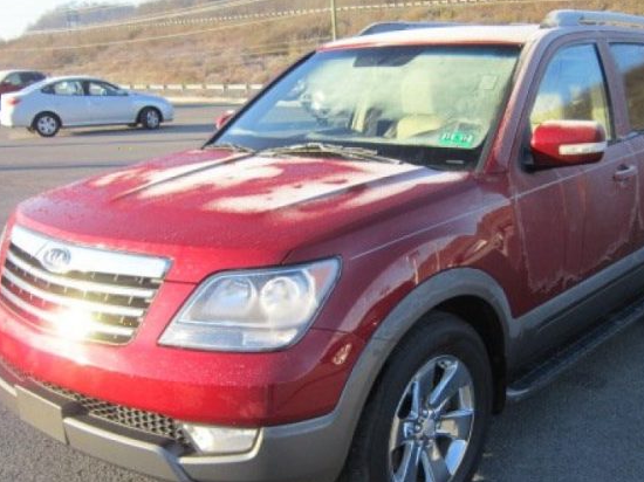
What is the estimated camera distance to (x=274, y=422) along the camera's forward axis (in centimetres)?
242

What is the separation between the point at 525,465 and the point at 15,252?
2338mm

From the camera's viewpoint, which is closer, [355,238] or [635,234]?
[355,238]

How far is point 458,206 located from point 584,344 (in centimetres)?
136

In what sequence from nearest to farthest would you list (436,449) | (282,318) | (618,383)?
(282,318)
(436,449)
(618,383)

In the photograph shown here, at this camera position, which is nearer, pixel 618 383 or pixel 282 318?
pixel 282 318

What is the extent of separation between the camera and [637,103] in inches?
173

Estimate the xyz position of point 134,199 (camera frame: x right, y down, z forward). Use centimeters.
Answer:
(-72, -16, 300)

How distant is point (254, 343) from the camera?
2427mm

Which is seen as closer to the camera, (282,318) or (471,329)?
(282,318)

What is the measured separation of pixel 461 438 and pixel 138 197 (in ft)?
5.22

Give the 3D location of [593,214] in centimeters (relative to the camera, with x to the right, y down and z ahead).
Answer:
(133, -13, 376)

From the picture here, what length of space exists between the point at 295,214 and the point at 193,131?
18.5 m

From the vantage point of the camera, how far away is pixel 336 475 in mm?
2579

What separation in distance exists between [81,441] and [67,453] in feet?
3.30

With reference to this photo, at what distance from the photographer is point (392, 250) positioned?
2678 millimetres

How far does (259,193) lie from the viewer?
3005 mm

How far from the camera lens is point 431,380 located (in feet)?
9.56

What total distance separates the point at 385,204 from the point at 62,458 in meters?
1.93

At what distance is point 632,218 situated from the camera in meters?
4.17

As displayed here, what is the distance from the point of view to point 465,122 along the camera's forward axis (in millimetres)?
3487

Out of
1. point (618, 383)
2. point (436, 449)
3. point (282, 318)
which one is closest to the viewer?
point (282, 318)

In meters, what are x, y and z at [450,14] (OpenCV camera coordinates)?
(11.72, -20.66, 70.94)
